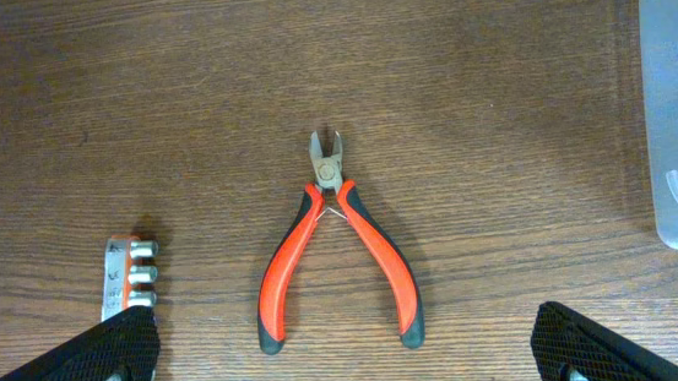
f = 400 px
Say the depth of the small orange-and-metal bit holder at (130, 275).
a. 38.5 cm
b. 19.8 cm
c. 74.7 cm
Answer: b
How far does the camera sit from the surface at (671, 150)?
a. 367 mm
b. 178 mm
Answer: b
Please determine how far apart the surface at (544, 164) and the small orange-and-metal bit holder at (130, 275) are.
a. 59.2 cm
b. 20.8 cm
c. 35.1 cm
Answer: b
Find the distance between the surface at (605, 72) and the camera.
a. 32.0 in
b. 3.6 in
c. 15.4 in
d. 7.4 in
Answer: d
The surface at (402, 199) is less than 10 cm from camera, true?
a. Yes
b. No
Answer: b
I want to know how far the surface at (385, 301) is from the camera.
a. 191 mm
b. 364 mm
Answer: a
